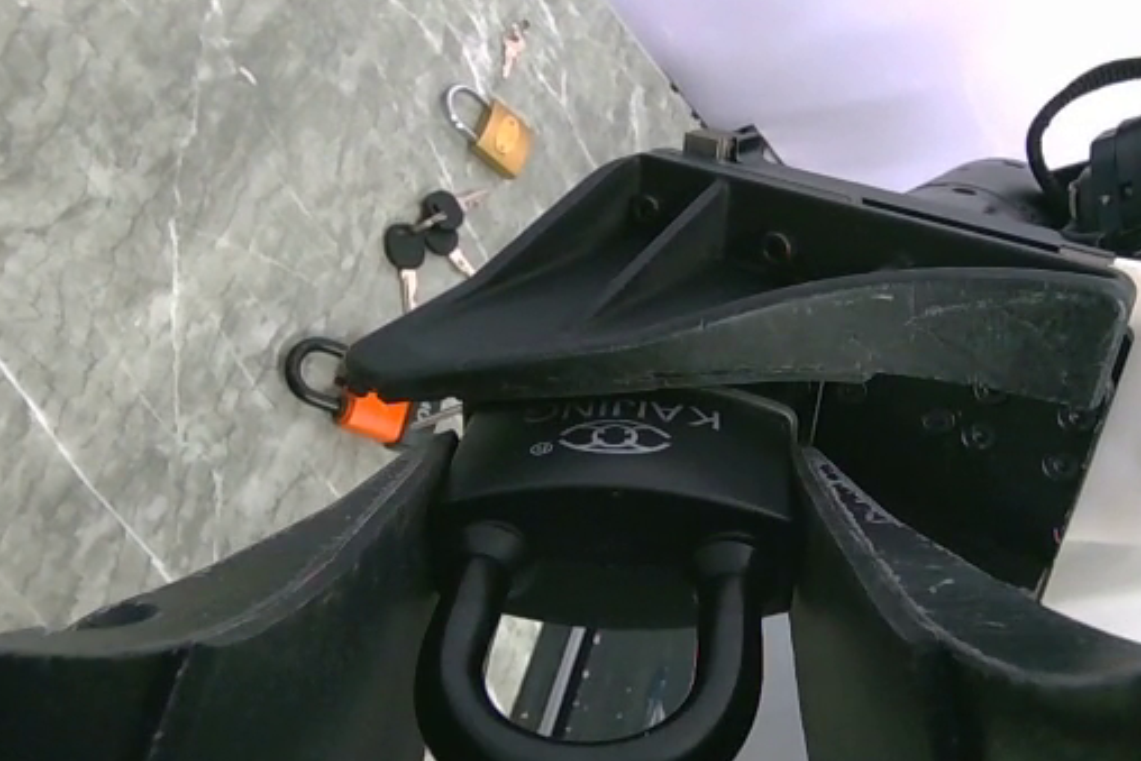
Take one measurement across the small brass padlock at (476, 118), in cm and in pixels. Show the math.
Actual size: about 5.7 cm
Edges: (445, 93), (525, 157)
Apparent size = sqrt((525 - 445)^2 + (157 - 93)^2) = 102 px
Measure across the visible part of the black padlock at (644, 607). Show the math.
Actual size: about 4.3 cm
Edges: (438, 584), (759, 620)
Apparent size = sqrt((759 - 438)^2 + (620 - 584)^2) = 323 px
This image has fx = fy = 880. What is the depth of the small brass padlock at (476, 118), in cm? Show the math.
Distance = focal length * actual size / apparent size = 880 * 5.7 / 102 = 49.2 cm
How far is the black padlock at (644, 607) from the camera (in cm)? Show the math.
Distance = focal length * actual size / apparent size = 880 * 4.3 / 323 = 11.7 cm
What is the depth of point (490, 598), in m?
0.11
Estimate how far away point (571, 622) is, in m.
0.13
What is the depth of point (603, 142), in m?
0.59
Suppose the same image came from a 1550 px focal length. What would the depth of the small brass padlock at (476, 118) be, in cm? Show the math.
Distance = focal length * actual size / apparent size = 1550 * 5.7 / 102 = 86.6 cm
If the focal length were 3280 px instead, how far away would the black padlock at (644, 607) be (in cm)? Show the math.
Distance = focal length * actual size / apparent size = 3280 * 4.3 / 323 = 43.7 cm
